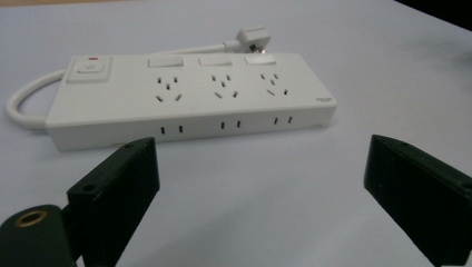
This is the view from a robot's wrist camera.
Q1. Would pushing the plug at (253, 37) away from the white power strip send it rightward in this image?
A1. yes

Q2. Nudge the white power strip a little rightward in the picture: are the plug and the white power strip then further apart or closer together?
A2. closer together

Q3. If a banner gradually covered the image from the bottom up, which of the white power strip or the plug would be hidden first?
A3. the white power strip

